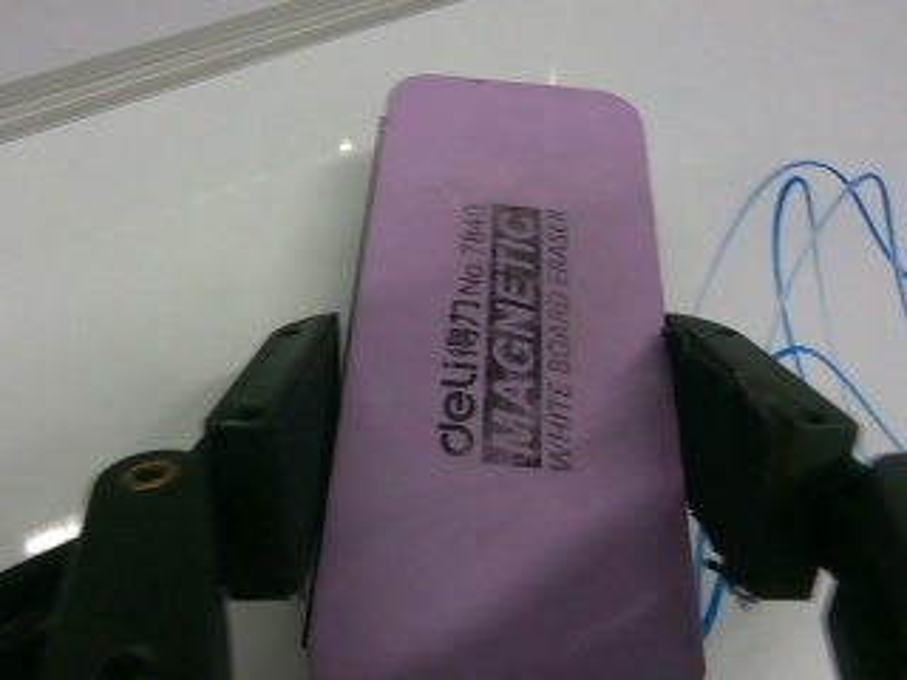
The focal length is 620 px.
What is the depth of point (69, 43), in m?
0.172
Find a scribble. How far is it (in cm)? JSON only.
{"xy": [806, 205], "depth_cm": 15.0}
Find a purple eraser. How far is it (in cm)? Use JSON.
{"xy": [505, 570], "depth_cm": 7.6}
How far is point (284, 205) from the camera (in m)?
0.140
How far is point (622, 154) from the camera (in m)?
0.102
